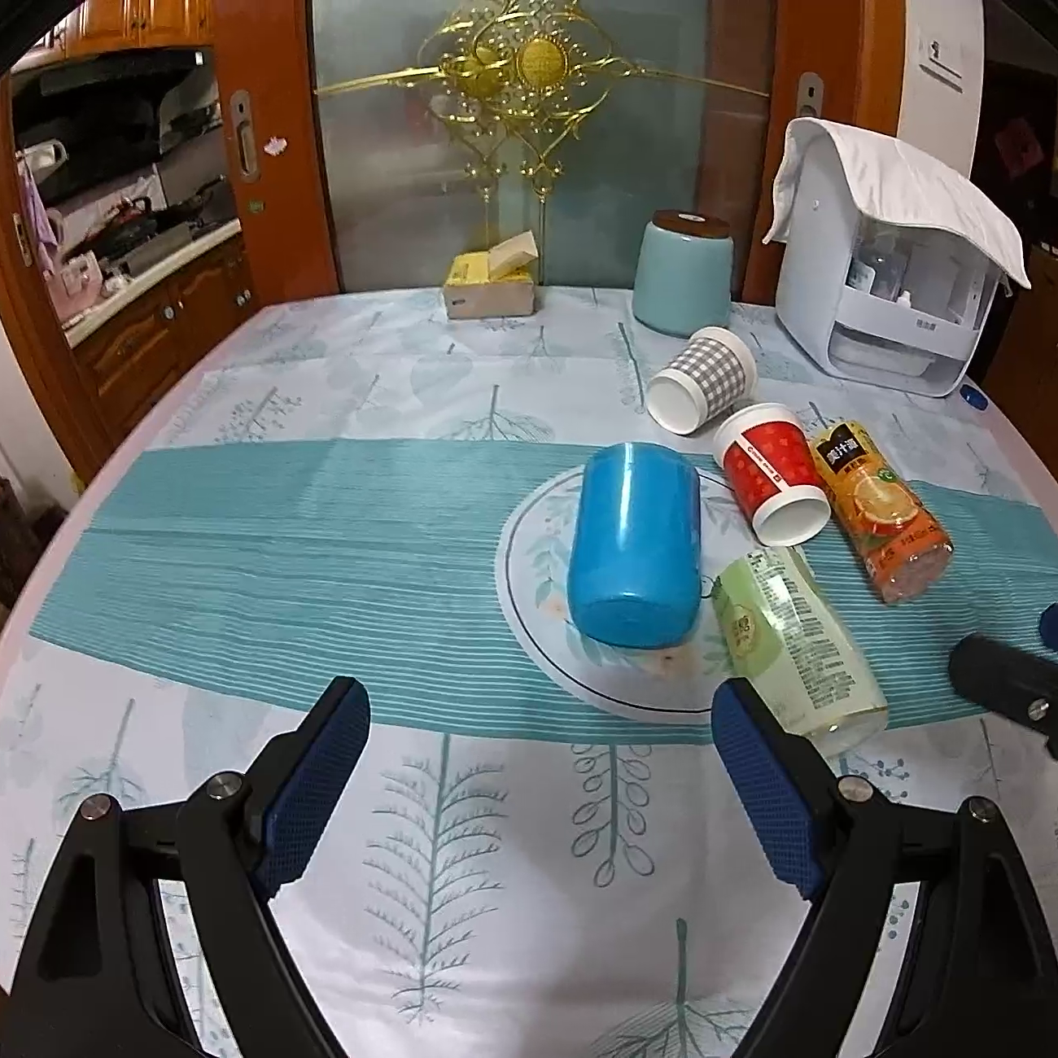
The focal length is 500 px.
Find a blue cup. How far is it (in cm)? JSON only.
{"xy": [635, 563], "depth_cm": 23.3}
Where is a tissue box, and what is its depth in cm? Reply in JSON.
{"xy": [486, 281], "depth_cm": 50.5}
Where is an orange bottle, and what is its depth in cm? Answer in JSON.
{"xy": [902, 545], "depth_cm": 24.5}
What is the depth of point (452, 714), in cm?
24.0
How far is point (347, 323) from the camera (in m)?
0.55
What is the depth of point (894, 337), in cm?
40.5
